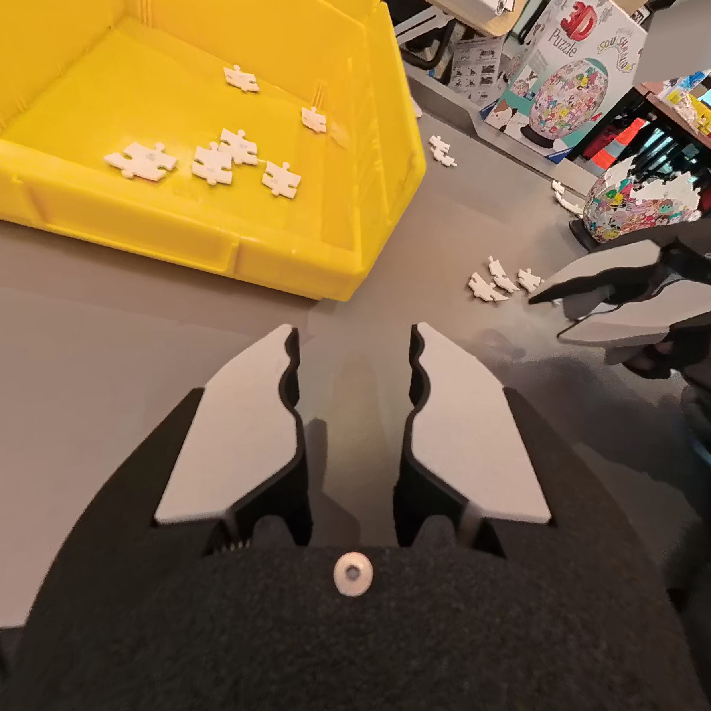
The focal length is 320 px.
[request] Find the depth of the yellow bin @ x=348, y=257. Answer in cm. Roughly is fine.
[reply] Around 16 cm.
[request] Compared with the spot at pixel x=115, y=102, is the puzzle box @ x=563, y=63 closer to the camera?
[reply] Nope.
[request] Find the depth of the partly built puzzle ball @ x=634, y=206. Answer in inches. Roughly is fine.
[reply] Around 16 in.
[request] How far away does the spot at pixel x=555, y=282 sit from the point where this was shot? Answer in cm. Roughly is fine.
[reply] Around 24 cm.
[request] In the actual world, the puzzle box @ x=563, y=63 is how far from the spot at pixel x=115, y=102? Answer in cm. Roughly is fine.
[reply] Around 65 cm.
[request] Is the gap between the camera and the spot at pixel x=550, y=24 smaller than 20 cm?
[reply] Nope.
